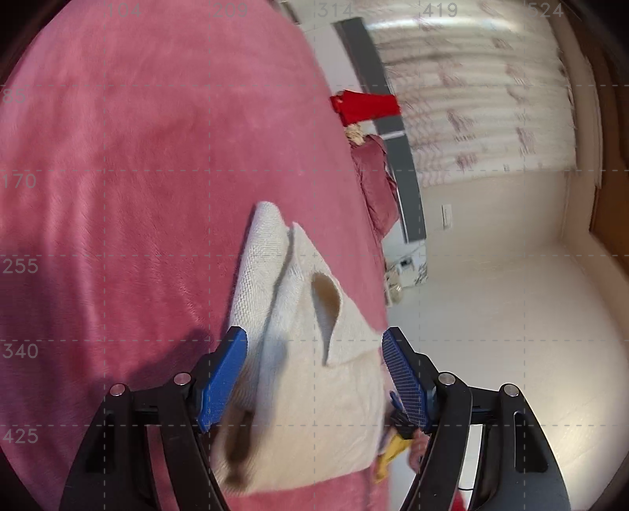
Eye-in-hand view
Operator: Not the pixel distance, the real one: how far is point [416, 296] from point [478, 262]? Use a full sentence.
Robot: Between point [416, 296] and point [478, 262], the distance is 2.7 ft.
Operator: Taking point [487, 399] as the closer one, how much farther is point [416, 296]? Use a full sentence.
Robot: The difference in camera distance, point [416, 296] minus point [487, 399], is 6.7 ft.
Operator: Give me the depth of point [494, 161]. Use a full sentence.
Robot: Seen from the camera, point [494, 161] lies at a depth of 5.0 ft.
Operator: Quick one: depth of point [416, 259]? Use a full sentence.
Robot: The camera is separated from point [416, 259] by 6.9 ft.
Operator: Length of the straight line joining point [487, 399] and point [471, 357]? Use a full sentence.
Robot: The 3D distance between point [487, 399] and point [471, 357] comes to 6.2 ft.
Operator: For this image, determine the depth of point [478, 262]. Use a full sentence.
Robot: The camera sees point [478, 262] at a depth of 7.0 ft.
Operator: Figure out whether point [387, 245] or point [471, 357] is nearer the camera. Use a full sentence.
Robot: Measured from the camera, the closer of point [471, 357] and point [387, 245] is point [471, 357].
